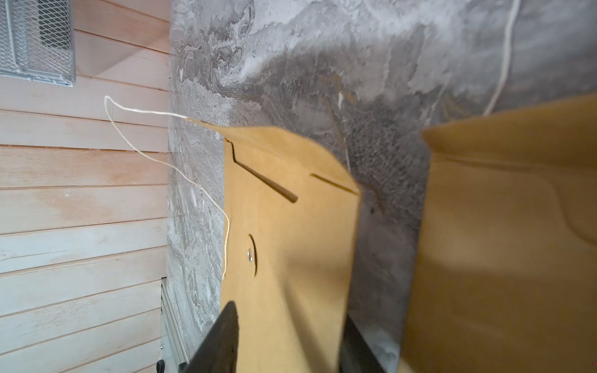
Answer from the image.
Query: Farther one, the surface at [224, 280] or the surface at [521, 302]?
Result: The surface at [224, 280].
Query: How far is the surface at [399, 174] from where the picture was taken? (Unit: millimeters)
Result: Roughly 94 mm.
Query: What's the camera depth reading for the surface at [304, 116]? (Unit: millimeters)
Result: Roughly 134 mm.
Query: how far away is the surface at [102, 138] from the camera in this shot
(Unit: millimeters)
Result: Roughly 410 mm.
